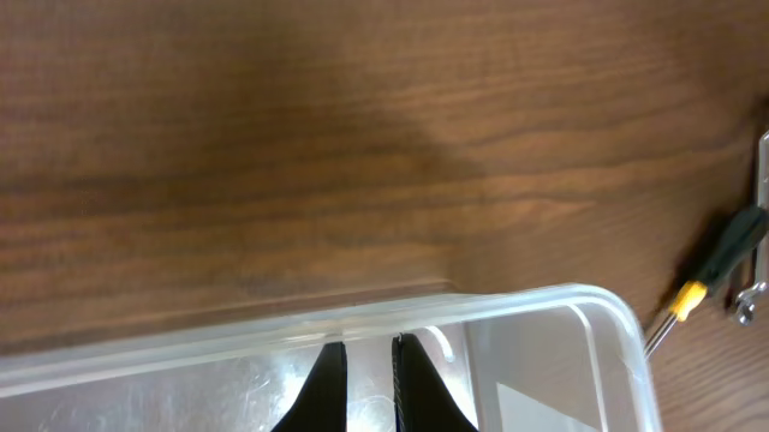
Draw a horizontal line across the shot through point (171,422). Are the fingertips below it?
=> No.
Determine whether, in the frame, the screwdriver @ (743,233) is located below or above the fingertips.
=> The screwdriver @ (743,233) appears above the fingertips in the frame.
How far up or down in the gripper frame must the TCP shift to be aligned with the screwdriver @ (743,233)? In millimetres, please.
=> Move 49 millimetres down.
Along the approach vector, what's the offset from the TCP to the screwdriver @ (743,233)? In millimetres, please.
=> Still 153 millimetres.
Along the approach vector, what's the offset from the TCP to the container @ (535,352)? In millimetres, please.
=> Still 81 millimetres.
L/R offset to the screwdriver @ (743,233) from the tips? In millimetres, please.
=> Just about 234 millimetres to the right.
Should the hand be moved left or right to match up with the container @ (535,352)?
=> right
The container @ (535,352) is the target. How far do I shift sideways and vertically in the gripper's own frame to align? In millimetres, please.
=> You'd move 78 millimetres to the right and 81 millimetres down.
